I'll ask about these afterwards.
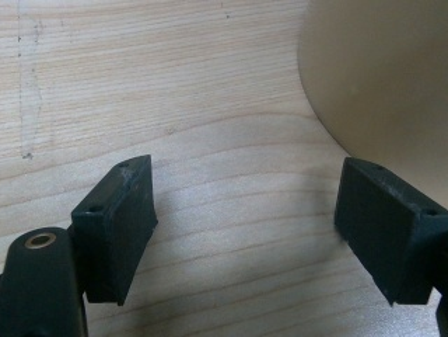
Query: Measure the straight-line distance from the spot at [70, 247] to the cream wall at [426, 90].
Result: 0.105 metres.
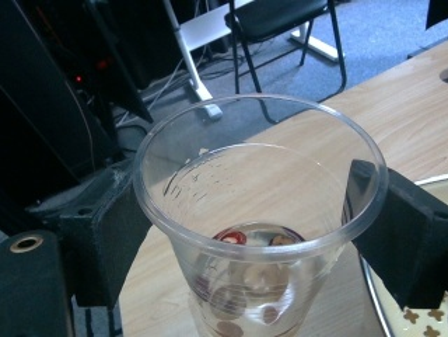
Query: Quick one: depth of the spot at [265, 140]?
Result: 0.125 metres.
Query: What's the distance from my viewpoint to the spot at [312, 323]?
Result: 0.276 metres.
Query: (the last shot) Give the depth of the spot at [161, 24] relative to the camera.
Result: 1.967 metres.
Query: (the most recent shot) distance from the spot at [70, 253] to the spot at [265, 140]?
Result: 0.083 metres.
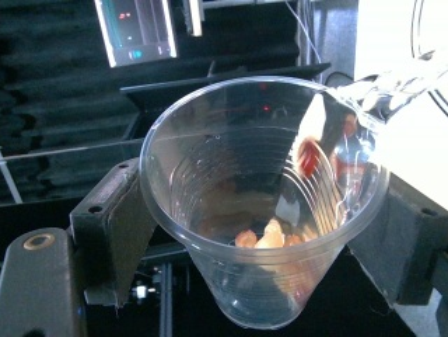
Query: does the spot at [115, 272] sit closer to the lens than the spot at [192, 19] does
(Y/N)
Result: Y.
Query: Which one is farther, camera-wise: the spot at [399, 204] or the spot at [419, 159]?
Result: The spot at [419, 159].
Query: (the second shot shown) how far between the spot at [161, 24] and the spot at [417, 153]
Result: 1.949 metres.
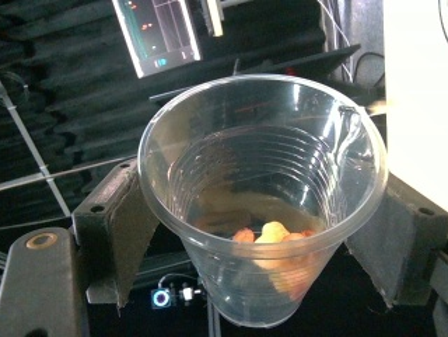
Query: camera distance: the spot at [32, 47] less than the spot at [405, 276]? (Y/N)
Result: N.
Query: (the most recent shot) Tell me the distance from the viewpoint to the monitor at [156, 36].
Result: 1.637 metres.
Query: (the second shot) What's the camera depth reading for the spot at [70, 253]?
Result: 0.069 metres.
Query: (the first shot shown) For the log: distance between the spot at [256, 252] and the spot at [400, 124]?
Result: 0.068 metres.
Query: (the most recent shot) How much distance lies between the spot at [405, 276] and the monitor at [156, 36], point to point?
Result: 1.779 metres.
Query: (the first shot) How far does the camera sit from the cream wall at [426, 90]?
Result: 0.092 metres.
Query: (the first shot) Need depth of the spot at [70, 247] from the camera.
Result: 0.062 metres.
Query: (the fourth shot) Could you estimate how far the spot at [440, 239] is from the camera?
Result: 0.071 metres.
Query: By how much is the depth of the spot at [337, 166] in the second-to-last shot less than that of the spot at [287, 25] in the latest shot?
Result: 1.913 metres.
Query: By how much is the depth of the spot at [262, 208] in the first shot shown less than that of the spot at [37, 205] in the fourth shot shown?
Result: 2.275 metres.
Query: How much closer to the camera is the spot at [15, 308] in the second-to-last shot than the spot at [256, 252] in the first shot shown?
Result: 0.062 metres.
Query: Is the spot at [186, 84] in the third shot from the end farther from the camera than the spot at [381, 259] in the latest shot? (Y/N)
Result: Y.
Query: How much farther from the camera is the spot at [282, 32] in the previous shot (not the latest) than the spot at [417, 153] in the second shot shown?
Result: 1.702 metres.
